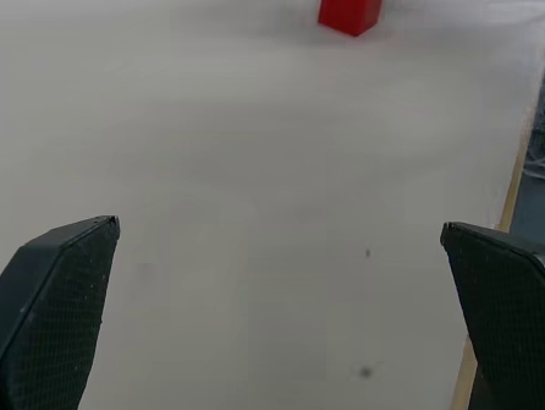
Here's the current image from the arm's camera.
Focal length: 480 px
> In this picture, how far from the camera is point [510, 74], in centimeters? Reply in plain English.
The camera sees point [510, 74] at a depth of 29.8 cm.
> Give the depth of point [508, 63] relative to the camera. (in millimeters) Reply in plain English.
From the lens, point [508, 63] is about 309 mm away.
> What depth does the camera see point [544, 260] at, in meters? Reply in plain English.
From the lens, point [544, 260] is about 0.075 m away.
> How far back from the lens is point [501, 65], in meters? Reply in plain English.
The depth of point [501, 65] is 0.305 m.
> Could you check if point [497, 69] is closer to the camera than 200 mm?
no
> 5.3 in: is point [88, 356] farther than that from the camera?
no
